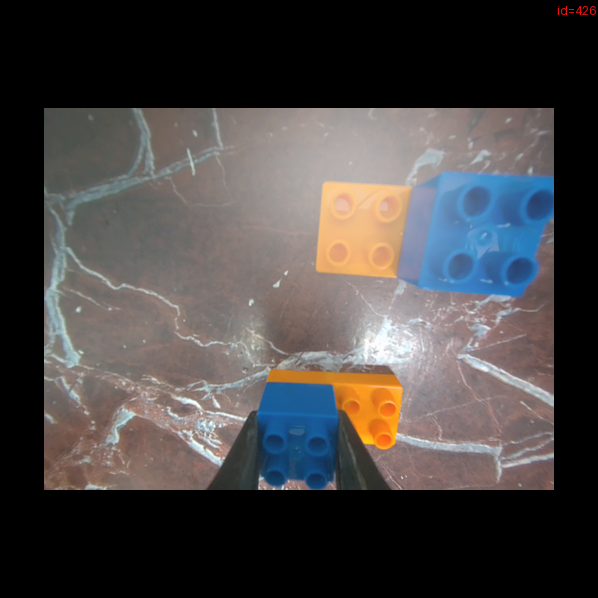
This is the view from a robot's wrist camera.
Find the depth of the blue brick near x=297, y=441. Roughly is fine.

8 centimeters.

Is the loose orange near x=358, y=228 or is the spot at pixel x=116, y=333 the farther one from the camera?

The spot at pixel x=116, y=333.

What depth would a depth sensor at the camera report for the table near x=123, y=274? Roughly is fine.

10 centimeters.

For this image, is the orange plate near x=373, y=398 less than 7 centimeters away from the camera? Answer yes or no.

No.

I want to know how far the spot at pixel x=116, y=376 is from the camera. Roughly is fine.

12 centimeters.

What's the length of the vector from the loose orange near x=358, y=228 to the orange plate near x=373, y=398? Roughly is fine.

7 centimeters.

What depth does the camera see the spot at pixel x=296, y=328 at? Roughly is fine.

10 centimeters.

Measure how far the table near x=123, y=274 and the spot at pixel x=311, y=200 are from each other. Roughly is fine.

10 centimeters.

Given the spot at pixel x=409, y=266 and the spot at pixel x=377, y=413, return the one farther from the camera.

The spot at pixel x=377, y=413.

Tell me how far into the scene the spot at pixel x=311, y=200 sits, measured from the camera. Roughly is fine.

9 centimeters.

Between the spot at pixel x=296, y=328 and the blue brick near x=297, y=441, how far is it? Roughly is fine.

4 centimeters.

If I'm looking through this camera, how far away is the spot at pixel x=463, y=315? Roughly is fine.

10 centimeters.

